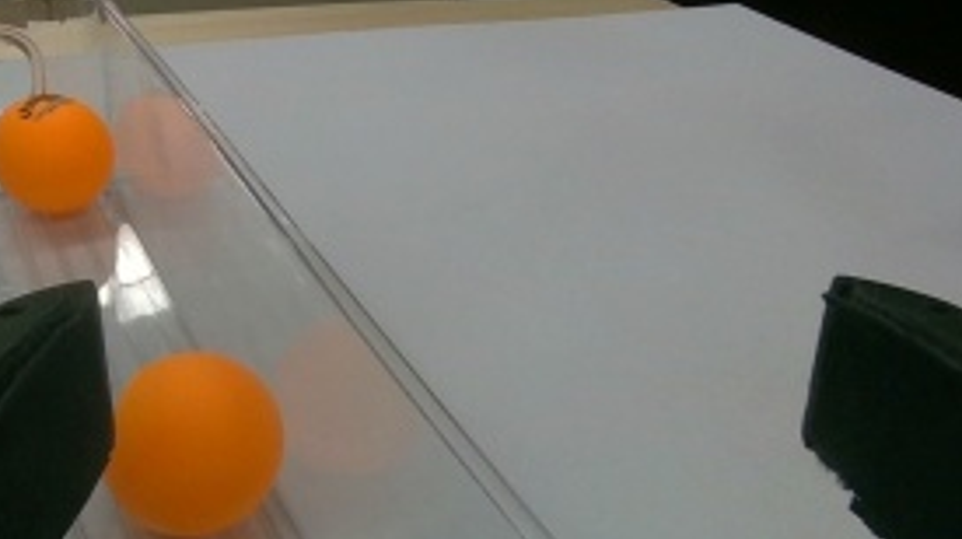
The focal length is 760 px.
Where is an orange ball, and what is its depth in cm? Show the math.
Location: (50, 134)
Edges: (24, 205), (76, 102)
Span in pixels = √((76 - 24)² + (205 - 102)²) = 115 px
Real span ≈ 3.8 cm
Depth = focal length · real span / span in pixels = 760 · 3.8 / 115 = 25.1 cm
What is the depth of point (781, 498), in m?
0.217
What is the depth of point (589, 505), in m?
0.204
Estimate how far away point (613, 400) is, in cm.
23.9
